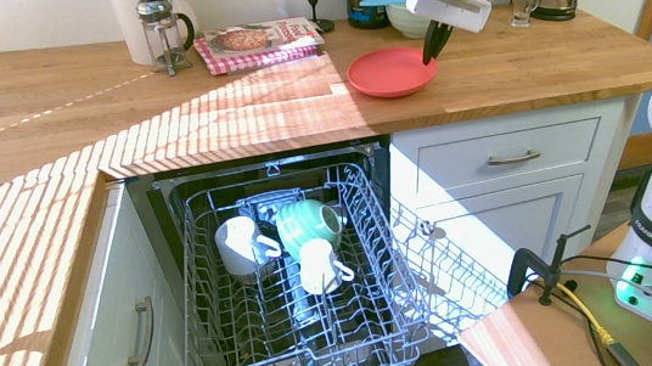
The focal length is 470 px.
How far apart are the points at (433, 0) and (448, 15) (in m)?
0.05
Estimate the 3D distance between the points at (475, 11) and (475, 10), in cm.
0.3
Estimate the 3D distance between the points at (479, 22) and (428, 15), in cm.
14.1
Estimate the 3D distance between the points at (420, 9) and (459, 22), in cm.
11.1
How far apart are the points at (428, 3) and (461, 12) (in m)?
0.09
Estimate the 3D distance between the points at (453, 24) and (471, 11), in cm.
4.7
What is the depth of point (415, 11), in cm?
94.1
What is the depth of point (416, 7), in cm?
93.6
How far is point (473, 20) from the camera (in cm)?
102.5
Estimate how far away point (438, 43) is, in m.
1.03
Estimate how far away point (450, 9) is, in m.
0.98
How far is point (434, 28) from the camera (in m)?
1.00
